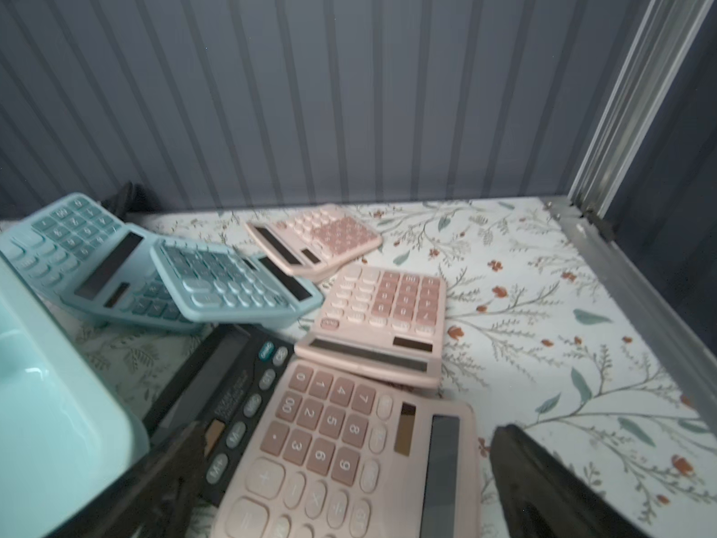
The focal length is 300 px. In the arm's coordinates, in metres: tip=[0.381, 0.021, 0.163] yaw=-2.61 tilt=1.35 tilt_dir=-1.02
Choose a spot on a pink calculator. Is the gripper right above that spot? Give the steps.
Pink calculator: pixel (329, 437)
Going straight down, the gripper lands: below the picture
Error right in the picture ≈ -0.026 m
Error up in the picture ≈ 0.053 m
Picture right, in the arm's axes = (cos(yaw), sin(yaw)) = (cos(-2.61), sin(-2.61)) = (-0.862, -0.507)
Picture up, in the arm's axes = (-sin(yaw), cos(yaw)) = (0.507, -0.862)
Move = error right × picture right + error up × picture up = -0.026 × (-0.862, -0.507) + 0.053 × (0.507, -0.862) = (0.049, -0.033) m
Target = tip + move = (0.381, 0.021) + (0.049, -0.033) = (0.430, -0.012) m
Length of the move = √(0.049² + (-0.033)²) = 0.059 m
Lined up (within 0.02 m)? 0.059 ≥ 0.02, so no
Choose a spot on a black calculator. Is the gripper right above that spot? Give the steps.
Black calculator: pixel (230, 377)
Going straight down, the gripper lands: below the picture
Error right in the picture ≈ -0.114 m
Error up in the picture ≈ 0.103 m
Picture right, in the arm's axes = (cos(yaw), sin(yaw)) = (cos(-2.61), sin(-2.61)) = (-0.862, -0.507)
Picture up, in the arm's axes = (-sin(yaw), cos(yaw)) = (0.507, -0.862)
Move = error right × picture right + error up × picture up = -0.114 × (-0.862, -0.507) + 0.103 × (0.507, -0.862) = (0.150, -0.031) m
Target = tip + move = (0.381, 0.021) + (0.150, -0.031) = (0.531, -0.010) m
Length of the move = √(0.150² + (-0.031)²) = 0.153 m
Lined up (within 0.02 m)? 0.153 ≥ 0.02, so no
